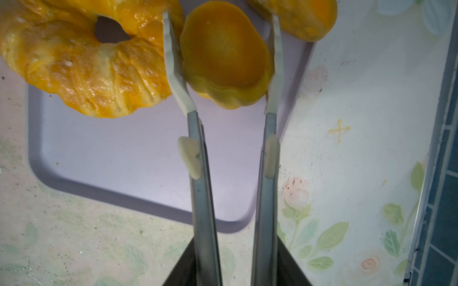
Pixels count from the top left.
1. Teleop here — fingers closer to the tray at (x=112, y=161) or the croissant at (x=108, y=79)?
croissant
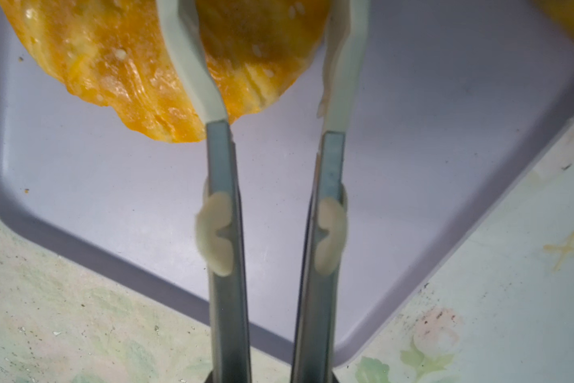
2. Teleop here — fingers closer to the tray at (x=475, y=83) or the striped yellow-and-orange toy croissant at (x=84, y=19)?
striped yellow-and-orange toy croissant
